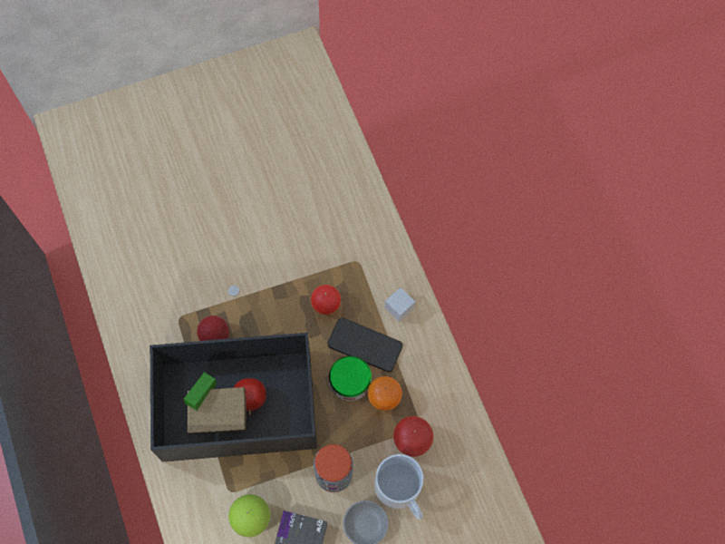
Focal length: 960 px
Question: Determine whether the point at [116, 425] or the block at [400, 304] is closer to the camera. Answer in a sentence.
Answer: Pretty sure it's the block at [400, 304].

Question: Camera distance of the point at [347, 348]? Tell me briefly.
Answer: 1.94m.

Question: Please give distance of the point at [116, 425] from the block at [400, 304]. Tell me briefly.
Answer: About 1.04m apart.

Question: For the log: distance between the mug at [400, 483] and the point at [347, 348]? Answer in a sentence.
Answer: That's roughly 0.29m.

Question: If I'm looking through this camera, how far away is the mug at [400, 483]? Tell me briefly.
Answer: Somewhere near 1.85m.

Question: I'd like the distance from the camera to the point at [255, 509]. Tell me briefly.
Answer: Approximately 1.76m.

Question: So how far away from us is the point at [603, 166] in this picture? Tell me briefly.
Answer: About 2.90m from the camera.

